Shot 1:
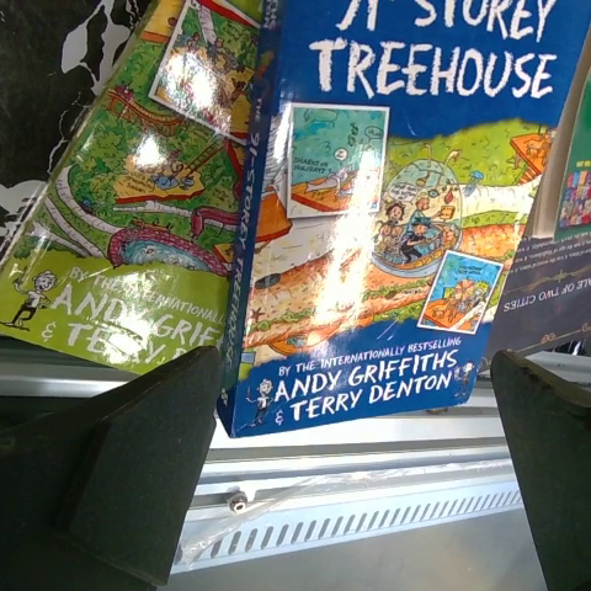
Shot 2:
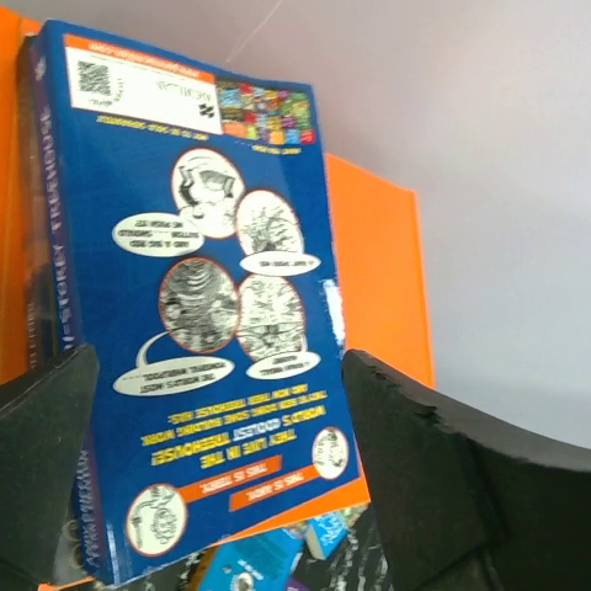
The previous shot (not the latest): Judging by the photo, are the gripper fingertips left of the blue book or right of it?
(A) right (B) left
(B)
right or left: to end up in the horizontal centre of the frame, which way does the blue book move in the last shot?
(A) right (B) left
(A)
